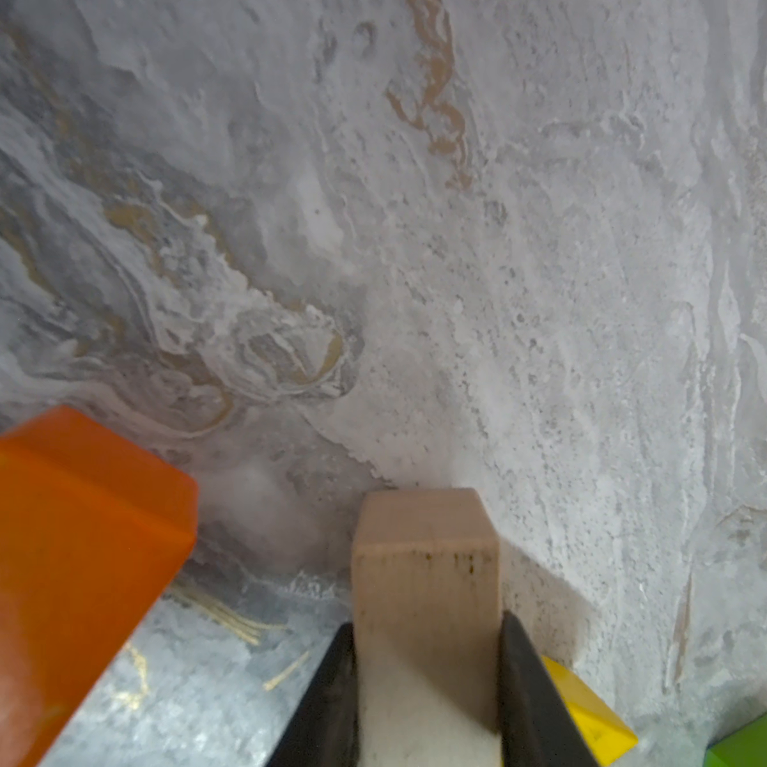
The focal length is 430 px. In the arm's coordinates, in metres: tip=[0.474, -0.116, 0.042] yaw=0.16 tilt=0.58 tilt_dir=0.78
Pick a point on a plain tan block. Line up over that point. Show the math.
Plain tan block: at (427, 589)
Spot straight below the gripper: (427, 635)
Gap right in the picture ≈ -0.006 m
Gap up in the picture ≈ 0.018 m
Picture right, in the arm's axes = (cos(yaw), sin(yaw)) = (cos(0.16), sin(0.16)) = (0.987, 0.159)
Picture up, in the arm's axes = (-sin(yaw), cos(yaw)) = (-0.159, 0.987)
Move = gap right × picture right + gap up × picture up = -0.006 × (0.987, 0.159) + 0.018 × (-0.159, 0.987) = (-0.009, 0.017) m
Goal = tip + move = (0.474, -0.116) + (-0.009, 0.017) = (0.465, -0.099) m
Distance to move = √((-0.009)² + 0.017²) = 0.019 m
Already lined up (within 0.02 m)? 0.019 < 0.02, so yes
